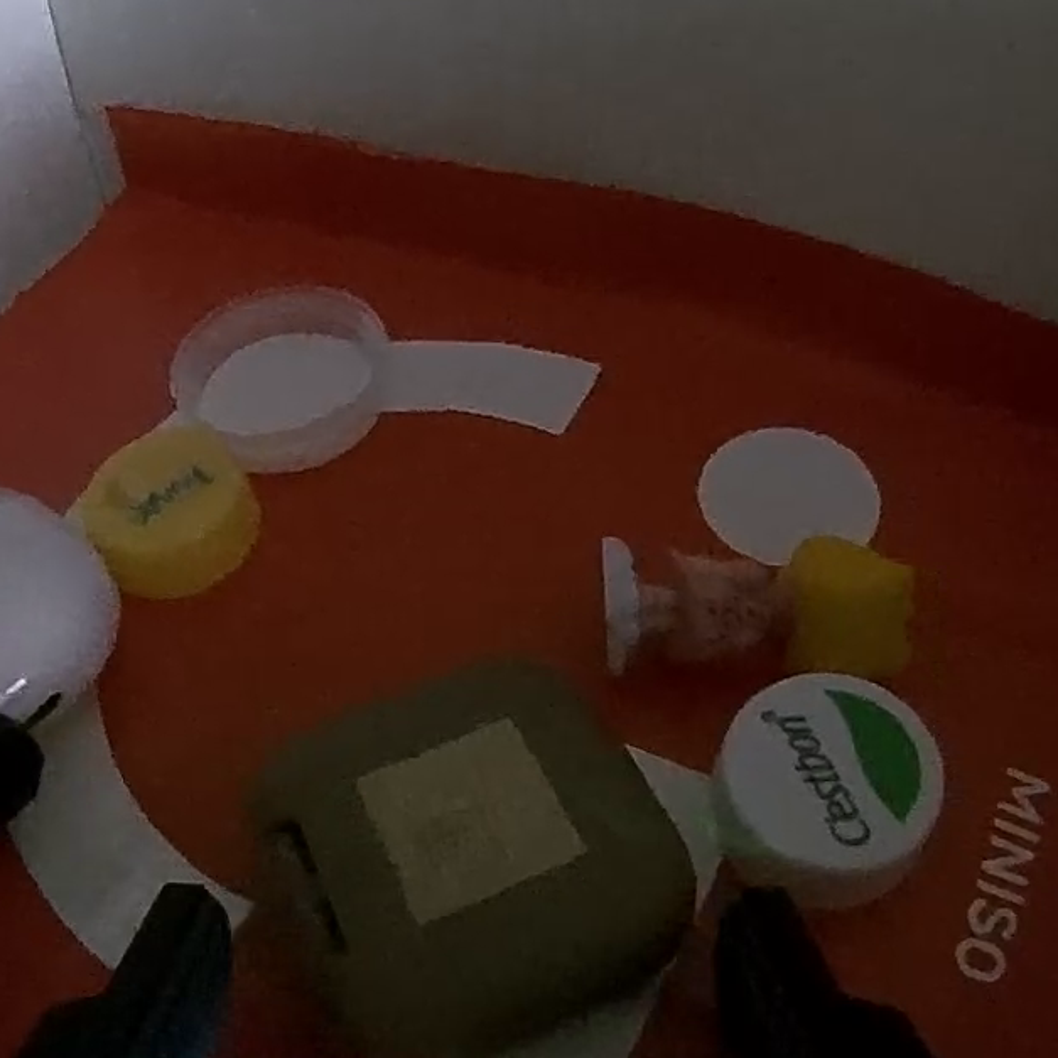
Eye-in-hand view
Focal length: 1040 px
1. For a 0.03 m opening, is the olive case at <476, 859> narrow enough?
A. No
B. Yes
A. No
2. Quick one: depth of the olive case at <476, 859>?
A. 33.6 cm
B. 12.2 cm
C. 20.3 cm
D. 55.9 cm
B. 12.2 cm
